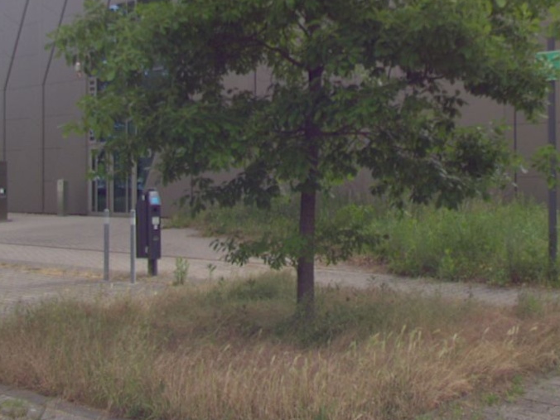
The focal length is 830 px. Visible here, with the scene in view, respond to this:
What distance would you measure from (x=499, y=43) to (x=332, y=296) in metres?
4.76

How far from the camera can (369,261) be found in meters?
14.2

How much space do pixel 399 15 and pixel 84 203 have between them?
2505 cm

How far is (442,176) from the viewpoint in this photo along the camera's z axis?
740cm

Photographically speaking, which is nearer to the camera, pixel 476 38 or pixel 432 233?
pixel 476 38

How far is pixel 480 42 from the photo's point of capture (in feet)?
18.9

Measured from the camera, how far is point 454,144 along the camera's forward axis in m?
8.33

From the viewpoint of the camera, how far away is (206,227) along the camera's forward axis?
2299cm

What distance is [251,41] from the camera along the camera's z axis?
8.33 meters

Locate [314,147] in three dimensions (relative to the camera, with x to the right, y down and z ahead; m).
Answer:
(0.33, -0.58, 7.82)

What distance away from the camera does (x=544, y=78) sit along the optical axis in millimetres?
6769

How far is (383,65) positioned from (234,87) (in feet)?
5.30

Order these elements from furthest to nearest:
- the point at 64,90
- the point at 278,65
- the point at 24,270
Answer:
the point at 64,90 > the point at 24,270 > the point at 278,65

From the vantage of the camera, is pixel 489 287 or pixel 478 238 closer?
pixel 489 287

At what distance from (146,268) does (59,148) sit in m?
17.9

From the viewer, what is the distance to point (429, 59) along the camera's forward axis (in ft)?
21.4

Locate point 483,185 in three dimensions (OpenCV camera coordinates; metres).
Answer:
(1.84, -0.22, 7.49)

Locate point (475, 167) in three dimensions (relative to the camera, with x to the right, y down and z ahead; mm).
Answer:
(1960, -418, 8283)

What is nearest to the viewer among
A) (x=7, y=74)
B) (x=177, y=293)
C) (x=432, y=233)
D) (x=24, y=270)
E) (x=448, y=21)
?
(x=448, y=21)

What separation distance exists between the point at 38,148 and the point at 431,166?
88.3 feet

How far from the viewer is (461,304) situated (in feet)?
29.4

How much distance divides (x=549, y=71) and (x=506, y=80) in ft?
1.27

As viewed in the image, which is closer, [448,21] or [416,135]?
[448,21]
